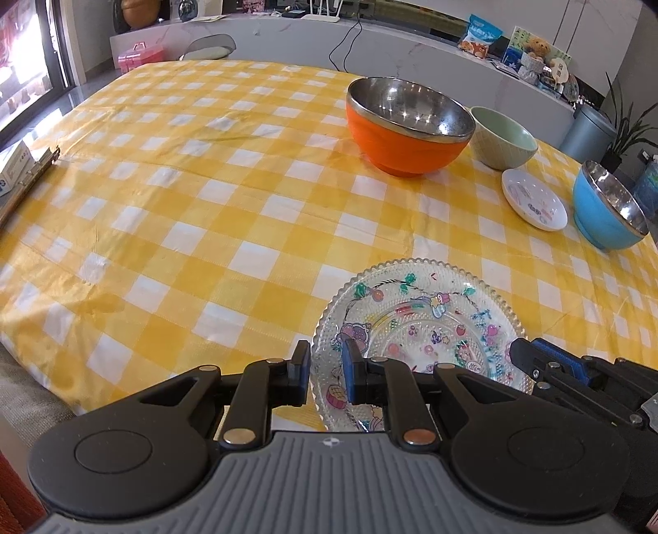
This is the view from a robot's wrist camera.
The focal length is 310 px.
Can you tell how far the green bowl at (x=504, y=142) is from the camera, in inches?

11.0 in

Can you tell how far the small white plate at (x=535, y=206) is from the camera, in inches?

11.8 in

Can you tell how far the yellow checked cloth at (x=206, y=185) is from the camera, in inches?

10.2 in

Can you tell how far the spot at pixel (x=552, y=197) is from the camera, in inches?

12.0 in

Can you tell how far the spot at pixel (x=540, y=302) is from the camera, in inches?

8.9 in

